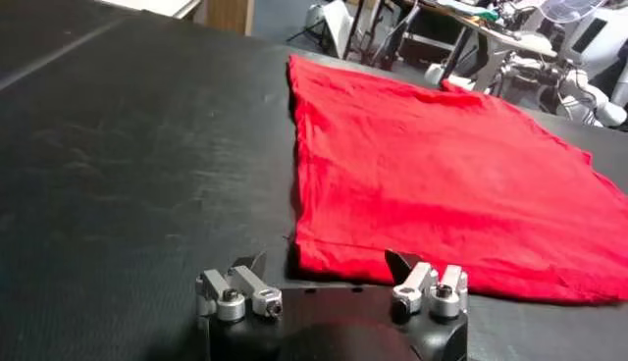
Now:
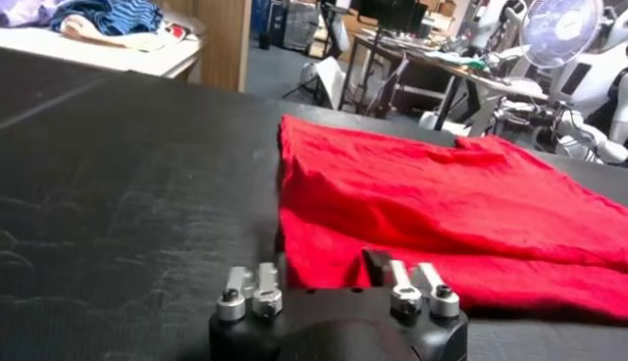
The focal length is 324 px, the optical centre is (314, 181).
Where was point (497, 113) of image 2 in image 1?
[503, 69]
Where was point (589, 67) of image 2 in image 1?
[604, 23]
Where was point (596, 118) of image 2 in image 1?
[601, 78]
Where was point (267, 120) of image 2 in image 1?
[276, 66]
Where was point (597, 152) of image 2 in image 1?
[596, 114]
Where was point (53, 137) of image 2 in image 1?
[90, 74]
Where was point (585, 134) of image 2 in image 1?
[587, 95]
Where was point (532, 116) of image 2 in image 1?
[538, 73]
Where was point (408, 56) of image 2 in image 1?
[420, 3]
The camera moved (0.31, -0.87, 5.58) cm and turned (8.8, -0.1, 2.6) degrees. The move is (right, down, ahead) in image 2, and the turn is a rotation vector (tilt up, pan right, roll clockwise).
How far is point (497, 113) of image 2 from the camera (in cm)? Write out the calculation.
Match in image 1: (503, 69)
Lens distortion: small
With the camera's turn undone = (503, 69) rotated by (-8.8, 0.1, -2.6) degrees = (492, 114)
Shift in x = 492 - 497 = -5 px, too small to triangulate
Depth by eye ~ 186.4 cm
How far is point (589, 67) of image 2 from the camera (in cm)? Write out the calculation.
Match in image 1: (604, 23)
Lens distortion: small
With the camera's turn undone = (604, 23) rotated by (-8.8, 0.1, -2.6) degrees = (581, 69)
Shift in x = 581 - 589 = -8 px, too small to triangulate
Depth by eye ~ 166.7 cm
